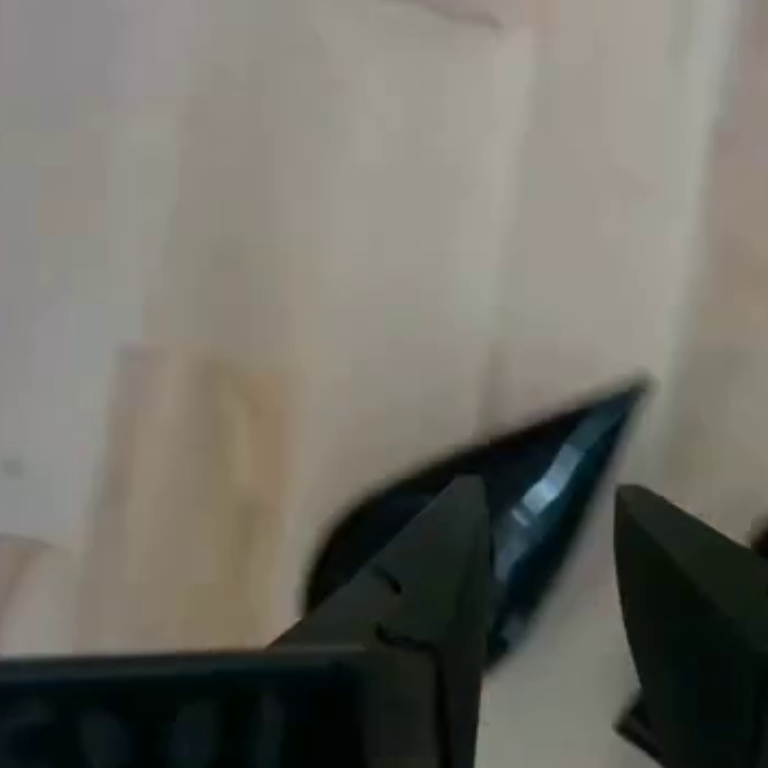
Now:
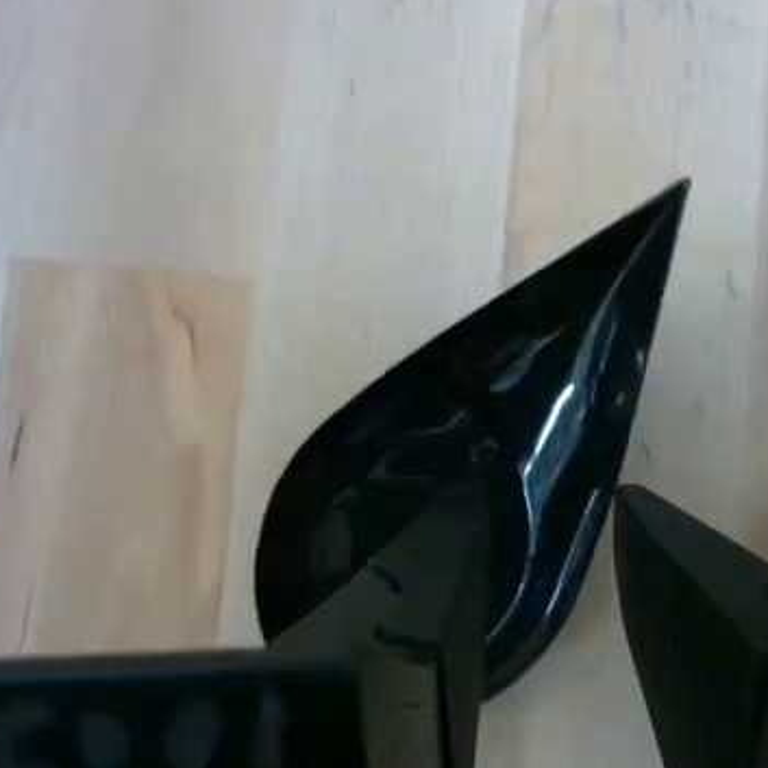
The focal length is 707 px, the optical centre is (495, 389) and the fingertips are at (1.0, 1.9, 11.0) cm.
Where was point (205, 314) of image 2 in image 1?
[264, 404]
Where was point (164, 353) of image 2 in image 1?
[232, 429]
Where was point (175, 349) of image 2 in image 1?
[239, 427]
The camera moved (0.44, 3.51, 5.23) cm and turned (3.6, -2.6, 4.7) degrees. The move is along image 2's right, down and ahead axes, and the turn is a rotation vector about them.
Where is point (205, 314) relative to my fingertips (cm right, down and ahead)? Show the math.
Match in image 1: (264, 404)
Lens distortion: small
Without the rotation = (264, 404) rotated by (-3.6, 2.6, -4.7) degrees = (302, 465)
Disparity in y = 465 - 314 = 151 px
Pixels from centre = 465 - 389 = 76 px
Depth = (focal length * move down - pixels from centre * move ahead) / disparity = (707 * 3.51 - 76 * 5.23) / 151 = (2481.57 - 397.48) / 151 = 2084.09 / 151 = 13.8 cm
Right of the camera = (x - centre x) * depth / focal length = (205 - 495) * 13.8 / 707 = -5.7 cm
Down from the camera = (y - centre y) * depth / focal length = (314 - 389) * 13.8 / 707 = -1.5 cm
From the fingertips = (right, down, depth) - fingertips = (-5.7, -1.5, 13.8) - (1.0, 1.9, 11.0) = (-6.7, -3.4, 2.8) cm
Would closing now pinch that exact spot? no
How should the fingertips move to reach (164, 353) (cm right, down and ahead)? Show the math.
Match in image 1: (232, 429)
Lens distortion: small
Without the rotation = (232, 429) rotated by (-3.6, 2.6, -4.7) degrees = (272, 493)
Disparity in y = 493 - 353 = 140 px
Pixels from centre = 493 - 389 = 104 px
Depth = (focal length * move down - pixels from centre * move ahead) / disparity = (707 * 3.51 - 104 * 5.23) / 140 = (2481.57 - 543.92) / 140 = 1937.65 / 140 = 13.8 cm
Right of the camera = (x - centre x) * depth / focal length = (164 - 495) * 13.8 / 707 = -6.5 cm
Down from the camera = (y - centre y) * depth / focal length = (353 - 389) * 13.8 / 707 = -0.7 cm
From the fingertips = (right, down, depth) - fingertips = (-6.5, -0.7, 13.8) - (1.0, 1.9, 11.0) = (-7.5, -2.6, 2.8) cm
Would closing now pinch that exact spot? no
